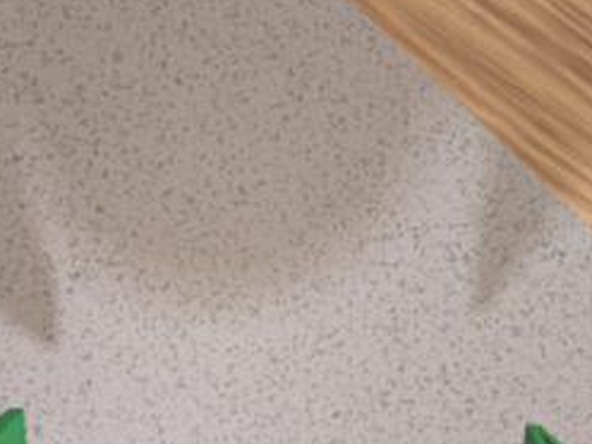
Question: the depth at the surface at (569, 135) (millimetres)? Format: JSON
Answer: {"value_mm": 199}

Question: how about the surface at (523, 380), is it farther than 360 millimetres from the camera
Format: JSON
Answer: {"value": false}

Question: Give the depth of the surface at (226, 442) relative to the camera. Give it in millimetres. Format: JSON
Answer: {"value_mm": 190}

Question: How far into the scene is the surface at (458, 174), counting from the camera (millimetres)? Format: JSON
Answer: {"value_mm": 195}

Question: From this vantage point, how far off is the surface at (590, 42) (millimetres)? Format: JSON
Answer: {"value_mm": 198}

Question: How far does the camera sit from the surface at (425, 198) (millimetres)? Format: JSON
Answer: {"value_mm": 194}

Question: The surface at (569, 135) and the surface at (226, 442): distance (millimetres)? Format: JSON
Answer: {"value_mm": 119}

